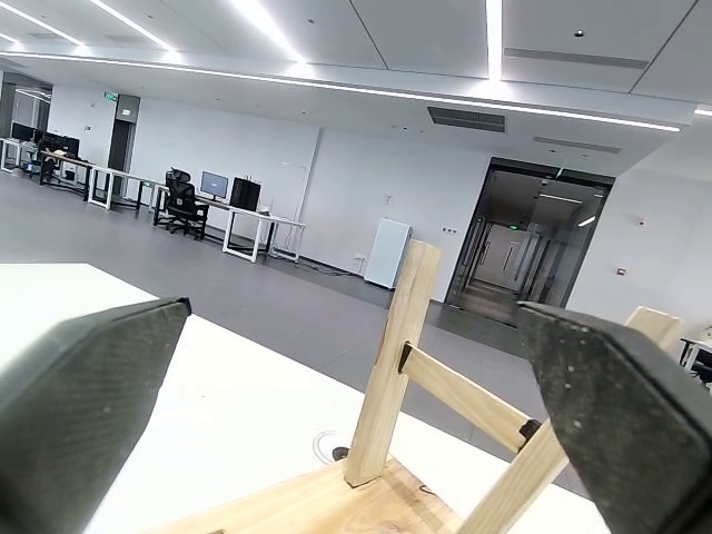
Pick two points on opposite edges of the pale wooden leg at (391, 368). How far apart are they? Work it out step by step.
Actual size ≈ 21.3 cm
Endpoints: (358, 485), (428, 245)
Size in pixels = √((428 − 358)² + (485 − 245)²) = 250 px
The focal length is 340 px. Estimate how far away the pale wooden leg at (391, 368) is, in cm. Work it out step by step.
Distance = focal length × actual size ÷ size in pixels = 340 × 21.3 ÷ 250 = 29.0 cm
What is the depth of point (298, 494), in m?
0.266
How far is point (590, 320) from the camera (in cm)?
6.9
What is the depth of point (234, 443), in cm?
31.5
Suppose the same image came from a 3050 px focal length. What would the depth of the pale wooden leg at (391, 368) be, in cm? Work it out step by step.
Distance = focal length × actual size ÷ size in pixels = 3050 × 21.3 ÷ 250 = 259.9 cm
